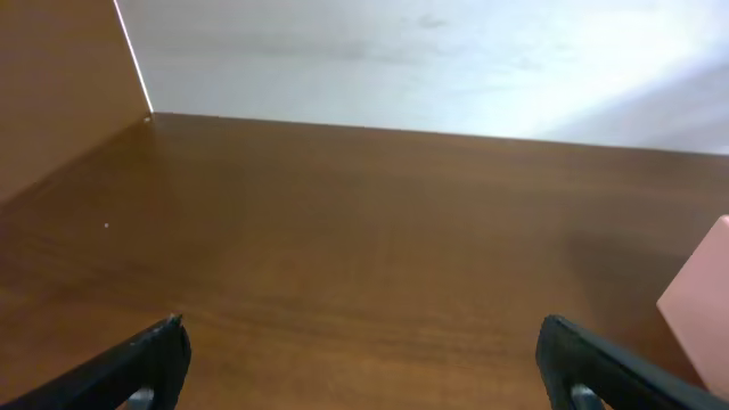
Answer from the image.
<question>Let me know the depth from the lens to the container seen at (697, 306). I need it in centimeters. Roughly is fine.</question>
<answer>28cm</answer>
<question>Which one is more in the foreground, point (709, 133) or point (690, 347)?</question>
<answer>point (690, 347)</answer>
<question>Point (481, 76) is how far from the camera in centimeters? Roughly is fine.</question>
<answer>56cm</answer>
